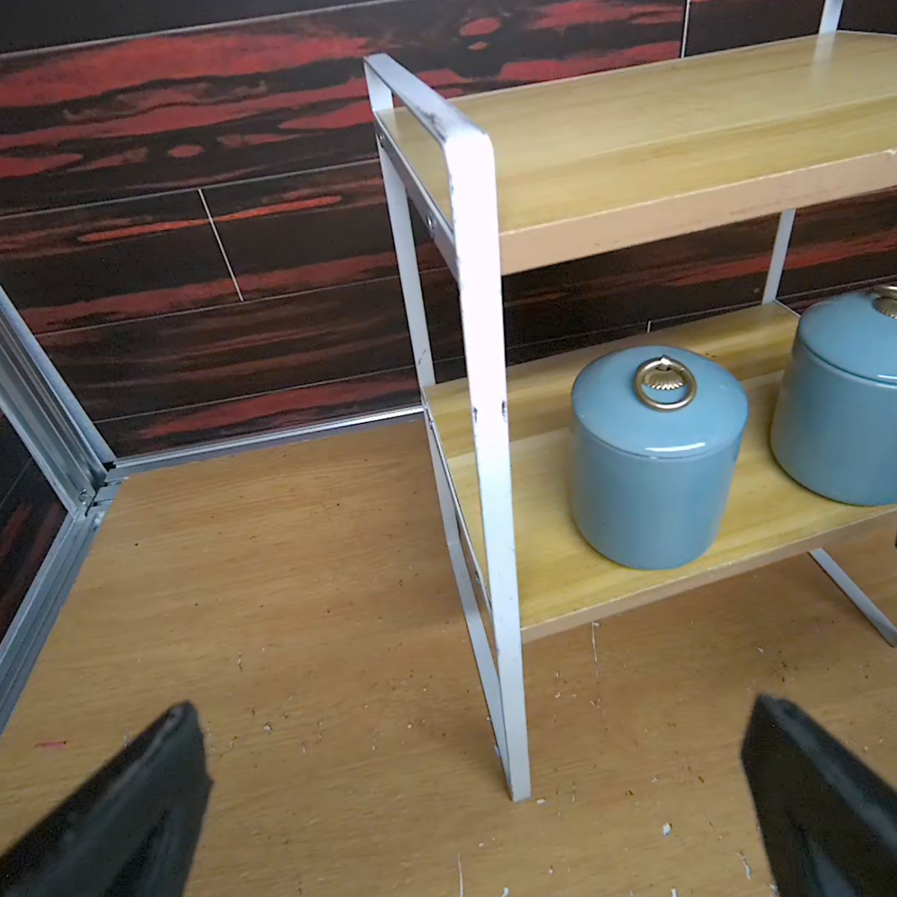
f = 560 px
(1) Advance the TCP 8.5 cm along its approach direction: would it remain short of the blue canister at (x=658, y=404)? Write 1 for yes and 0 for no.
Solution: 1
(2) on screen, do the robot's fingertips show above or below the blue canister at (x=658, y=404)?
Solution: Below.
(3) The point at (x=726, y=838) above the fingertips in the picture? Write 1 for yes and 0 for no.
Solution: 0.
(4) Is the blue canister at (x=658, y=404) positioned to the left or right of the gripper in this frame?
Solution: Right.
